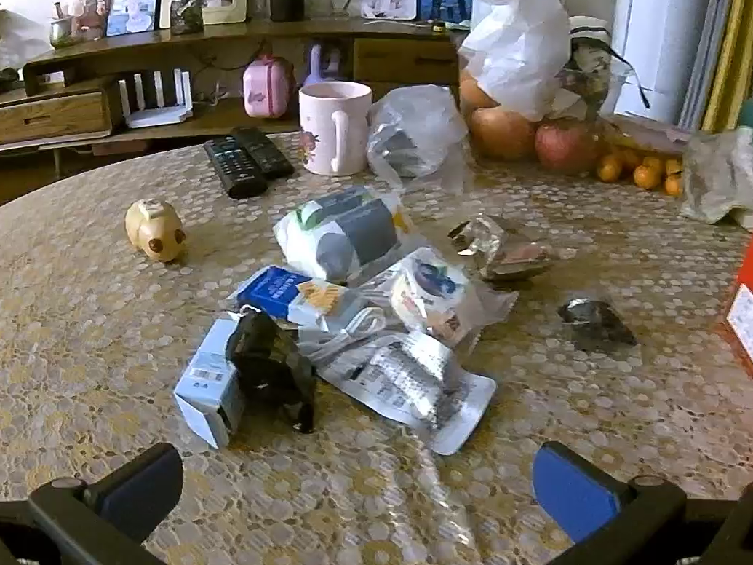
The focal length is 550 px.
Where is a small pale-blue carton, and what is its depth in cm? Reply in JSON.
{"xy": [212, 394], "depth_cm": 29.8}
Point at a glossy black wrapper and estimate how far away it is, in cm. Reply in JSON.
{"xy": [271, 363], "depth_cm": 29.9}
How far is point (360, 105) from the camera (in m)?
0.565
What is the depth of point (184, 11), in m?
1.541
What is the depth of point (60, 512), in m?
0.078
